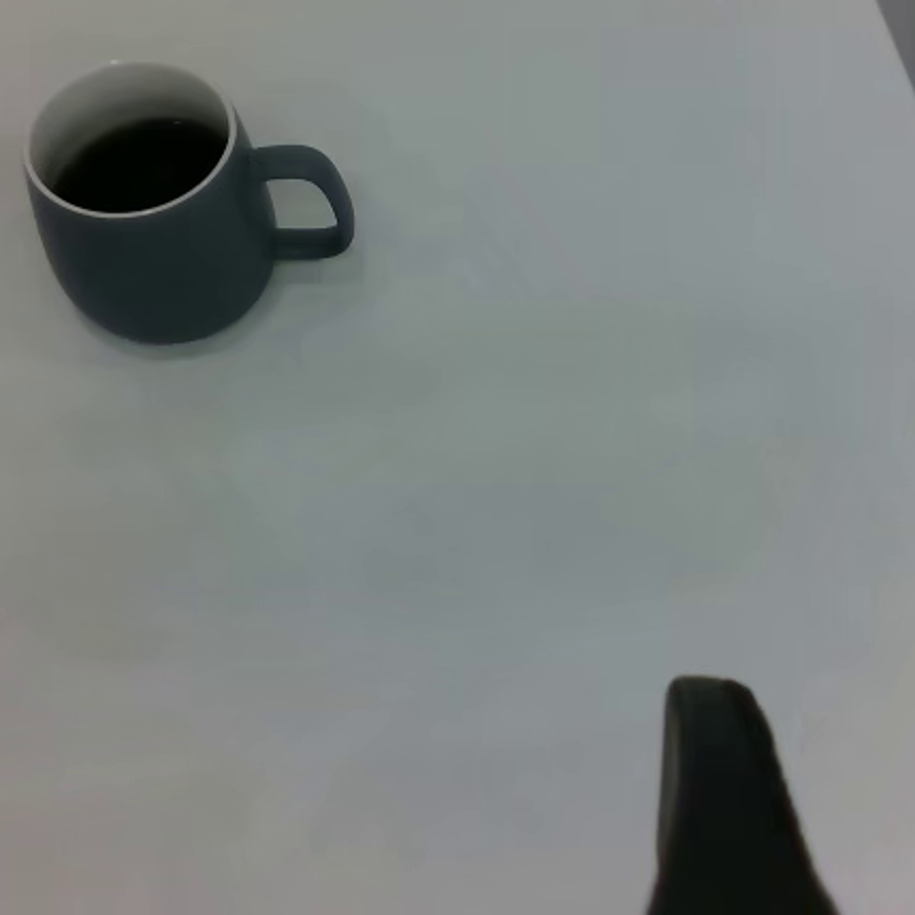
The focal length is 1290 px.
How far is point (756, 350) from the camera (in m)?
0.565
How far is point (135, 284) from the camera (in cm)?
52.3
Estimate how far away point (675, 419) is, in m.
0.546
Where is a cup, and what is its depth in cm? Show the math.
Location: (167, 252)
Opposite edges: (96, 71), (251, 307)
Size in the image = √((251 − 96)² + (307 − 71)²) = 282 px
Actual size ≈ 11.7 cm
Distance from the camera = focal length × actual size ÷ size in the image = 1290 × 11.7 ÷ 282 = 53.5 cm
